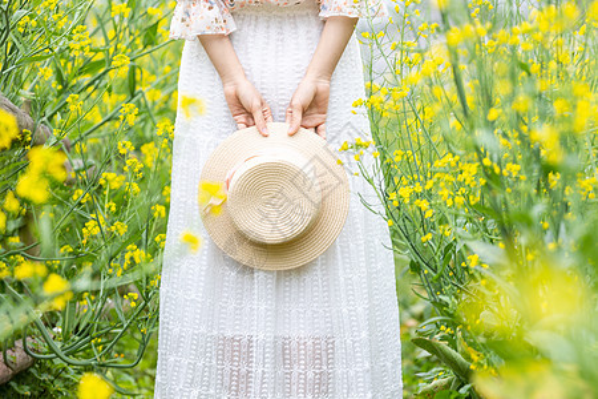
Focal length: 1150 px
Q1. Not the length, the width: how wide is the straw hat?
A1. 1.1ft

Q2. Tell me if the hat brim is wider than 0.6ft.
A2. yep

